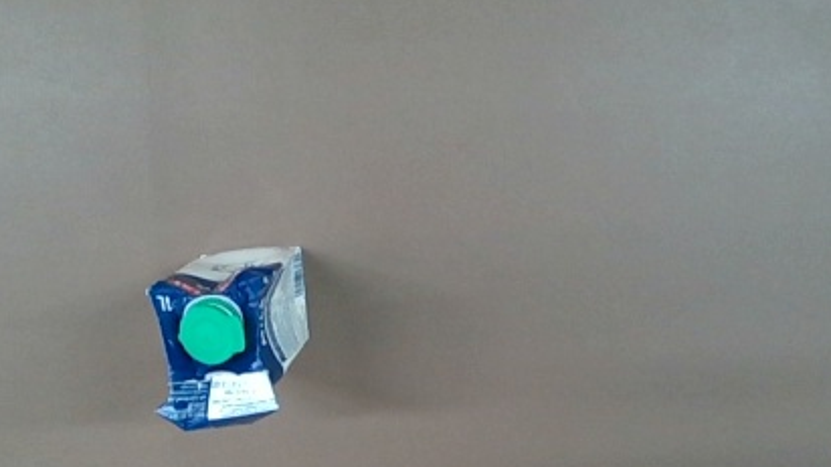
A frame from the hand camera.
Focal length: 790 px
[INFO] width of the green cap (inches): 1.3
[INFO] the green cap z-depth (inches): 15.4
